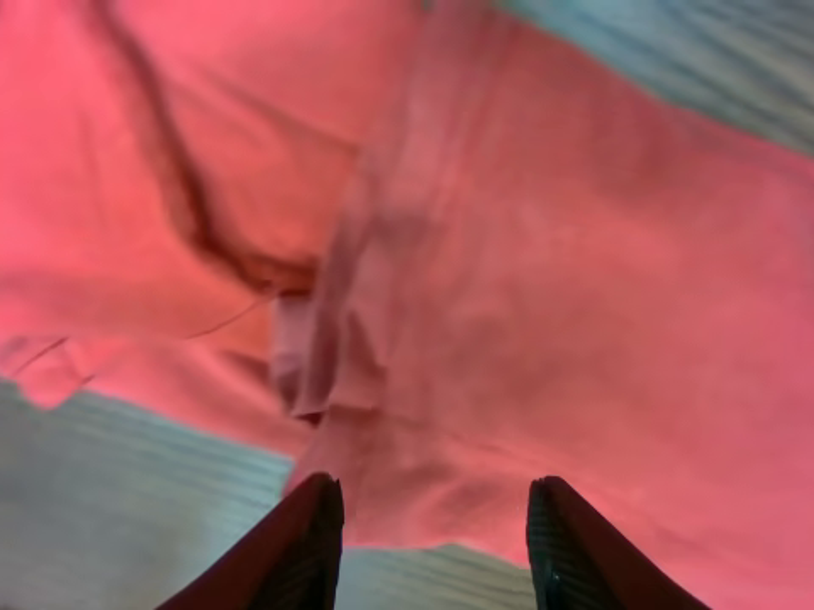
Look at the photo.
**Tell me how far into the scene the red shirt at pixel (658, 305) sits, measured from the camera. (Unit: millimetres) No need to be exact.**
177 mm

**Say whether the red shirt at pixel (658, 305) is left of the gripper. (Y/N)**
N

